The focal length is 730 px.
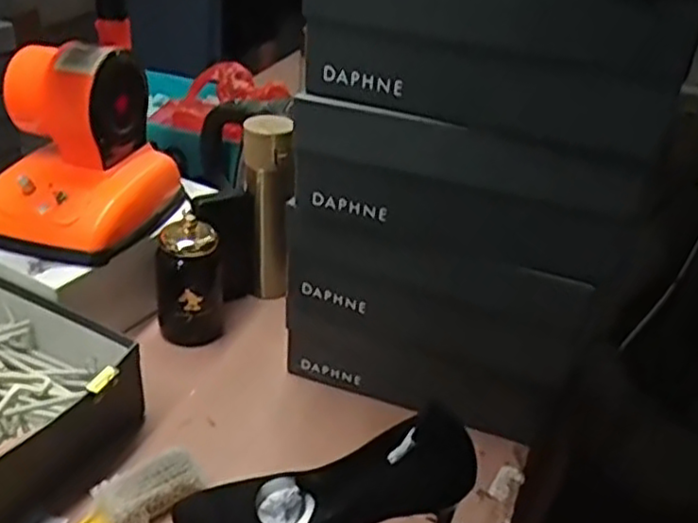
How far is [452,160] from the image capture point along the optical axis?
622 mm

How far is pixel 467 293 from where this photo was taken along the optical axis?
2.119ft

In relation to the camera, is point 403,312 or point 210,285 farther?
point 210,285

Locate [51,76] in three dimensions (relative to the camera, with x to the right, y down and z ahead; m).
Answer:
(-0.325, -0.202, 0.789)

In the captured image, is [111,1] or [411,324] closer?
[411,324]

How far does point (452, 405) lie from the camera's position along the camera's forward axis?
0.78 m

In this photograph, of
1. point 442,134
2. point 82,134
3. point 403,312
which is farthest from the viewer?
point 82,134

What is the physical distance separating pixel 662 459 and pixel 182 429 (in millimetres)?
596

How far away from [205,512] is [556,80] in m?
0.44

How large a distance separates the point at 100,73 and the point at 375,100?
36.3 centimetres

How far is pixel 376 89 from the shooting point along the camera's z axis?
23.60 inches

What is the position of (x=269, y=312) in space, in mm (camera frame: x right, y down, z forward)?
(-105, 68, 960)

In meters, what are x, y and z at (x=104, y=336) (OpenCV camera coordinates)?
(-0.252, 0.077, 0.742)

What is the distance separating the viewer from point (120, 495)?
2.115ft

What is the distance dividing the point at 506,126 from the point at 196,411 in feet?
1.42

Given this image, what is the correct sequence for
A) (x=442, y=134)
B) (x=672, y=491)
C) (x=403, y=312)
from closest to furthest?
1. (x=442, y=134)
2. (x=403, y=312)
3. (x=672, y=491)

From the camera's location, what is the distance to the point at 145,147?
0.91 meters

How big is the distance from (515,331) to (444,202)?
5.27 inches

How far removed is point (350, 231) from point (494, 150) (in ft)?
0.48

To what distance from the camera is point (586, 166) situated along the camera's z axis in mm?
575

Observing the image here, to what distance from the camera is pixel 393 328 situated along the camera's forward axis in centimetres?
72.6

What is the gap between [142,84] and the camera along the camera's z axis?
87.5 centimetres
